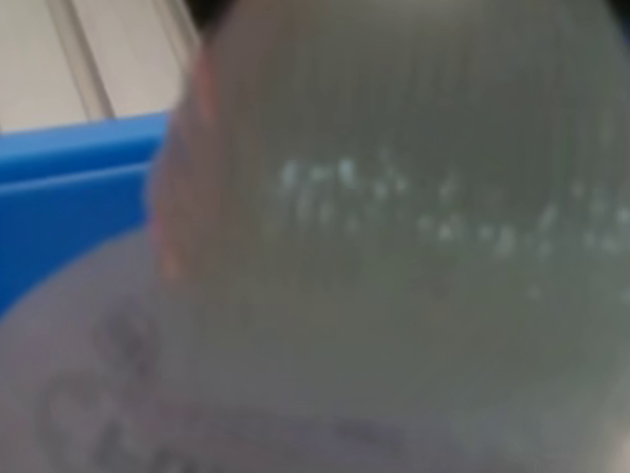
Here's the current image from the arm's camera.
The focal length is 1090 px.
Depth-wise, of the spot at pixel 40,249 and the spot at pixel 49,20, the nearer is the spot at pixel 40,249.
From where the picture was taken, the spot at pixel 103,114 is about 410 mm away.
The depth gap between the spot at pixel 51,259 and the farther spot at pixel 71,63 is 163 mm.
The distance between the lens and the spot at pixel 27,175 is 237 mm.
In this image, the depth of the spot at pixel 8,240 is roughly 248 mm.
